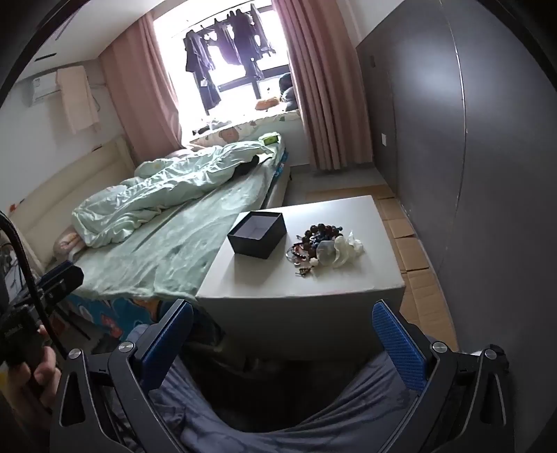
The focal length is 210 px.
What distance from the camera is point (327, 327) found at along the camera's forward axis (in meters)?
0.433

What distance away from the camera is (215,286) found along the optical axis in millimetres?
460

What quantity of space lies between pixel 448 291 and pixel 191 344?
0.966 metres

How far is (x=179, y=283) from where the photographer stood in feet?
1.660

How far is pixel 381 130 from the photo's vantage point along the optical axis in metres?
1.361

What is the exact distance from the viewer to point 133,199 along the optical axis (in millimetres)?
1043

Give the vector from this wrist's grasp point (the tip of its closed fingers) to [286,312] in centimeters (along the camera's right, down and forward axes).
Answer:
(0.9, 11.0, 28.5)

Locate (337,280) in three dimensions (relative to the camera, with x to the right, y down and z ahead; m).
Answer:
(0.104, 0.076, 0.385)

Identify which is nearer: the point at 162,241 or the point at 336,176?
the point at 162,241

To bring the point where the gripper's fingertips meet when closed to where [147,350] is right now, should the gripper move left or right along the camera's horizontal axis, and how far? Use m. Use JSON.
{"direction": "left", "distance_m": 0.054}

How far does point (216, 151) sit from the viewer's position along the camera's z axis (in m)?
1.422

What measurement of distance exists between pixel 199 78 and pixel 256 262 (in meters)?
2.384

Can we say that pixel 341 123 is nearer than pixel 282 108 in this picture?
Yes

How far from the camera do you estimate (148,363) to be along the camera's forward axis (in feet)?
0.198

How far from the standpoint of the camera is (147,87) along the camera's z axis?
146.3cm

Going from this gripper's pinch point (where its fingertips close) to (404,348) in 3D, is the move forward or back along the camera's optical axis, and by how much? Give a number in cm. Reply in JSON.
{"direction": "back", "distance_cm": 5.9}

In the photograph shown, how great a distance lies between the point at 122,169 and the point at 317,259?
2754mm

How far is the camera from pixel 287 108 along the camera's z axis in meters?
1.729

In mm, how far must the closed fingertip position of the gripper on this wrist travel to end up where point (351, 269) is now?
299

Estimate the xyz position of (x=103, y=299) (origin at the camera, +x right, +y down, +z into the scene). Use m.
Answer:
(-0.651, 0.219, 0.559)

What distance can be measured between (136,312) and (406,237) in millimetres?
1219

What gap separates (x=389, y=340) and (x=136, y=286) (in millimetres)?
677

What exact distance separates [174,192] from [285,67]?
7.536ft

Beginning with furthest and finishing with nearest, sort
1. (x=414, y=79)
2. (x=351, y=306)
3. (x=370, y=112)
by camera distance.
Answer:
(x=370, y=112) > (x=414, y=79) > (x=351, y=306)

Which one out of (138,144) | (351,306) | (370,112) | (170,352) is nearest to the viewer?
(170,352)

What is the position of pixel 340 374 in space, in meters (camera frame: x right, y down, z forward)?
(0.188, 0.425, 0.564)

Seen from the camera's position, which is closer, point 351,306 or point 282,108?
point 351,306
